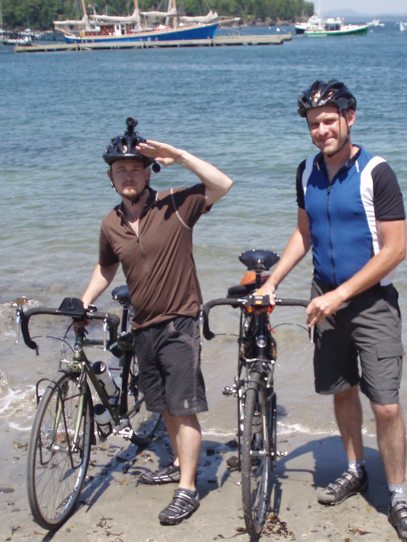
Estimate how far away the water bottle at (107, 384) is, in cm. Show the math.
Endpoints: (95, 361), (115, 402)
Physical size ≈ 30.1 cm
Size in the image = √((115 - 95)² + (402 - 361)²) = 46 px
Focal length ≈ 680 px
Distance from the camera = focal length × physical size / size in the image = 680 × 30.1 / 46 = 445.0 cm
